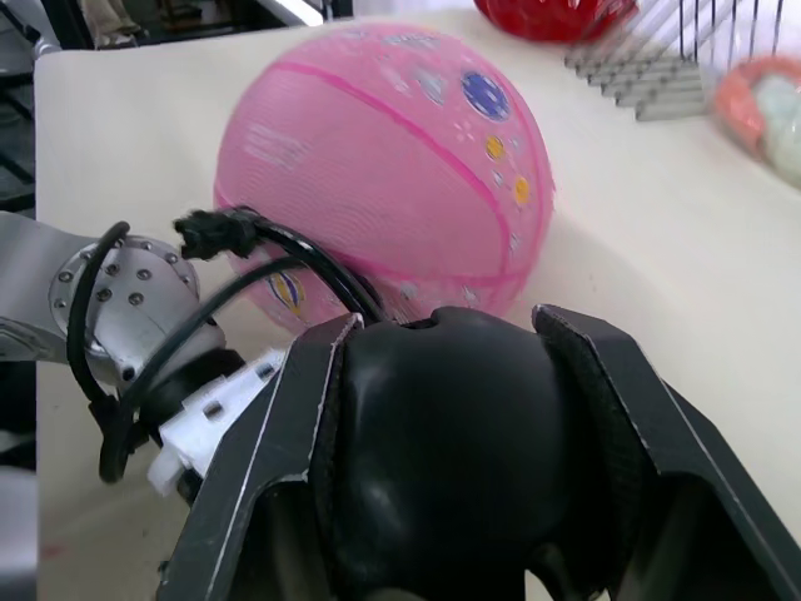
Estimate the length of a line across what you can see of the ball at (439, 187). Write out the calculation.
Physical size ≈ 15.7 cm
Endpoints: (261, 74), (538, 251)
Size in pixels = √((538 − 261)² + (251 − 74)²) = 329 px
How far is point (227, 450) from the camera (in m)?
0.062
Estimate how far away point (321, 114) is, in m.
0.207
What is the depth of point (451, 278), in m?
0.220
